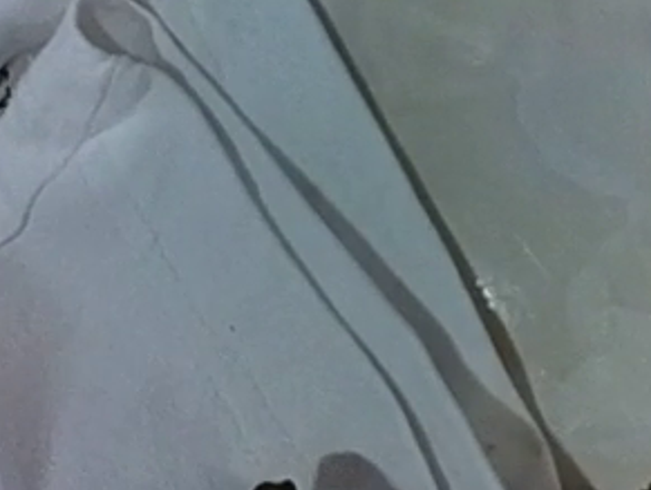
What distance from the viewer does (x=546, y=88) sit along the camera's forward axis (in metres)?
0.104

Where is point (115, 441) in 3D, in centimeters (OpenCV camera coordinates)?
(-3.9, 3.7, 13.6)

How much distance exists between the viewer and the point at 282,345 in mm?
121

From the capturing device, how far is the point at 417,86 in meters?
0.113

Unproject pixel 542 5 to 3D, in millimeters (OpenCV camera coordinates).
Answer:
(32, -35, 105)

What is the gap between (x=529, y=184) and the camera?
106 millimetres

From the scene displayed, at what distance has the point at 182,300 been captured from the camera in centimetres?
12.9

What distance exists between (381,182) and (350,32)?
0.025 meters

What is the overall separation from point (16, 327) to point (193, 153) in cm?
5.4

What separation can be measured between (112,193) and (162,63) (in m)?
0.025

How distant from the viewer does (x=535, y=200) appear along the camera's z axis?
0.345ft

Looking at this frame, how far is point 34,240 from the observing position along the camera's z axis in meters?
0.144

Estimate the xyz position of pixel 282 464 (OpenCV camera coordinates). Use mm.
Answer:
(-8, 35, 121)

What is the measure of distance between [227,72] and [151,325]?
0.045m

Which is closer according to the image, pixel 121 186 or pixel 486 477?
pixel 486 477

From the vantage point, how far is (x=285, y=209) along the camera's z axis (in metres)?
0.122

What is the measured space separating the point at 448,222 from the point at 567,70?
28 mm

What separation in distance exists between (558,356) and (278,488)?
4.3cm

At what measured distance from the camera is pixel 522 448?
0.106 m

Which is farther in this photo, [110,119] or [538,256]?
[110,119]

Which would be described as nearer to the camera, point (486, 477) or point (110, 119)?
point (486, 477)
